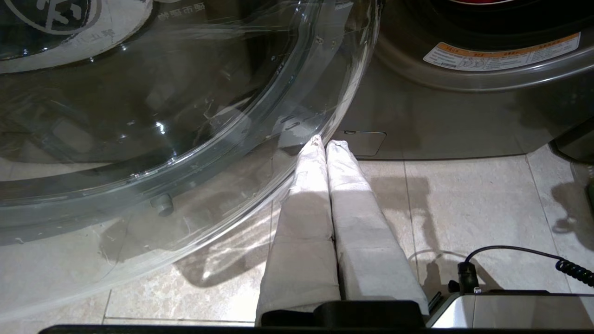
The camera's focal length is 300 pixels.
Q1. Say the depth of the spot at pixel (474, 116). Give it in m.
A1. 0.607 meters

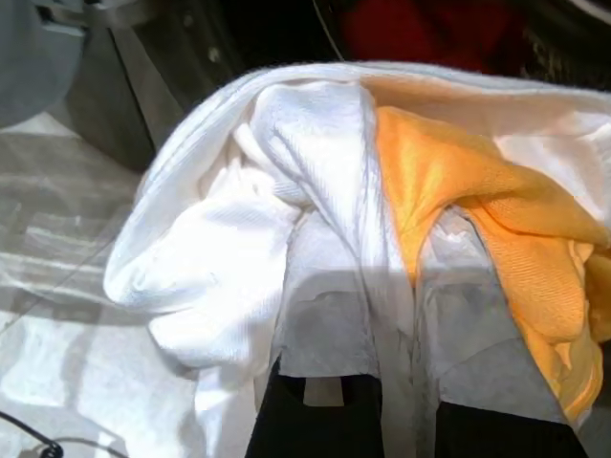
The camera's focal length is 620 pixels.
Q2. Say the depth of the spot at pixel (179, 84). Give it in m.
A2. 0.590 meters

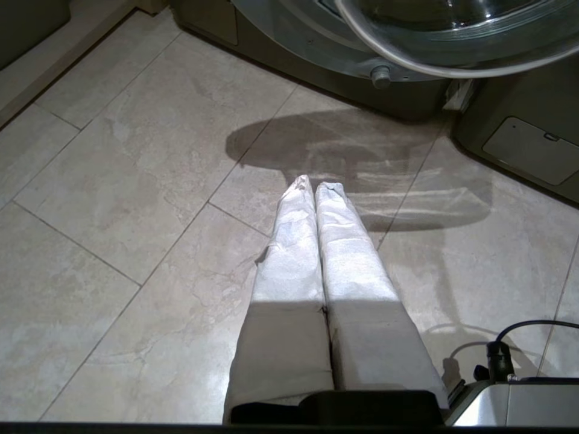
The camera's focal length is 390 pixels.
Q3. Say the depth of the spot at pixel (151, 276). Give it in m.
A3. 0.722 meters

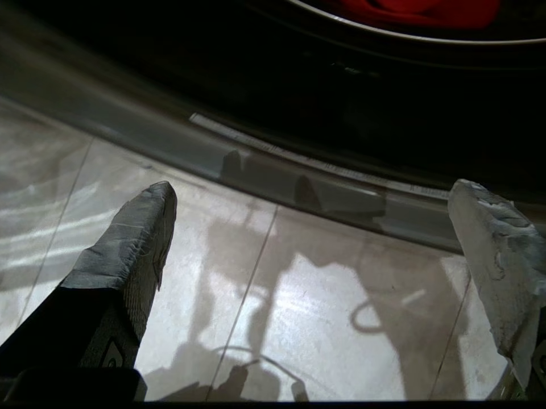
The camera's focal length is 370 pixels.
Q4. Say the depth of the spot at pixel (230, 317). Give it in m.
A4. 0.593 meters

